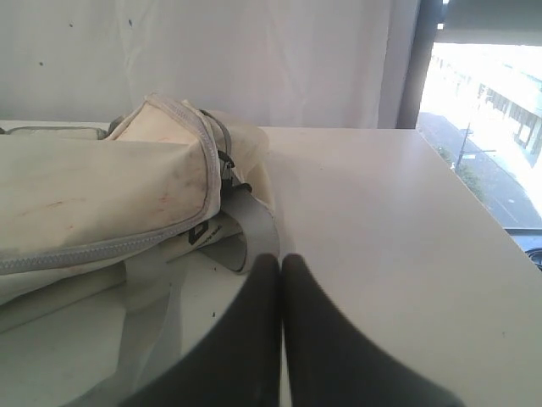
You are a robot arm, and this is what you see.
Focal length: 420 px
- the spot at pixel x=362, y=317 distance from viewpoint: 35.9 cm
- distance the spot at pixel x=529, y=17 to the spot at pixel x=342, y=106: 39.3 cm
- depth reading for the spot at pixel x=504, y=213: 138.5 cm
